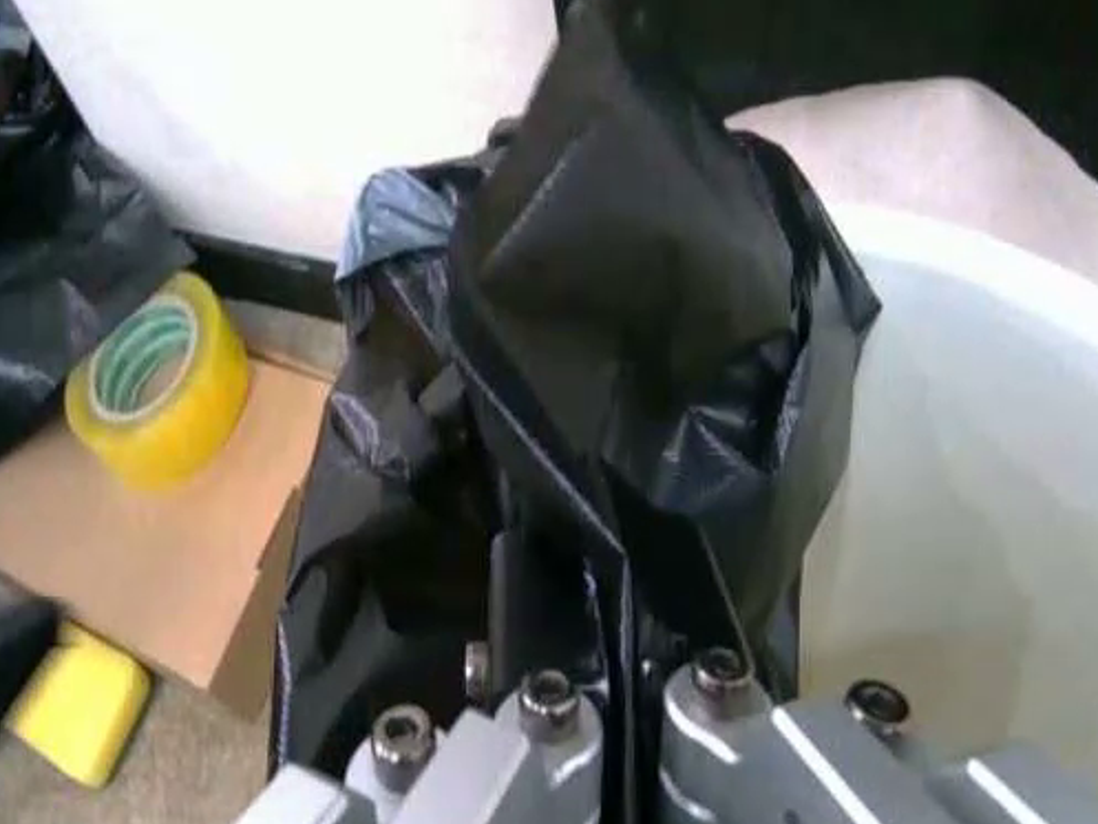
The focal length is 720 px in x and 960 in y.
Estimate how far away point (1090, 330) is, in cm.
18.5
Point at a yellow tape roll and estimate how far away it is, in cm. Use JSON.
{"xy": [186, 403], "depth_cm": 49.8}
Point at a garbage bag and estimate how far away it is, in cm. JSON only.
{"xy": [672, 385], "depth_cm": 12.4}
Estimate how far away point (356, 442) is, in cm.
20.2
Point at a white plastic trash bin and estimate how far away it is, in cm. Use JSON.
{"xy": [1015, 551], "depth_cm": 21.9}
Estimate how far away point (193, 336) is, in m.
0.52
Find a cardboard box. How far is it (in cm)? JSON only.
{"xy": [175, 573], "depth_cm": 48.6}
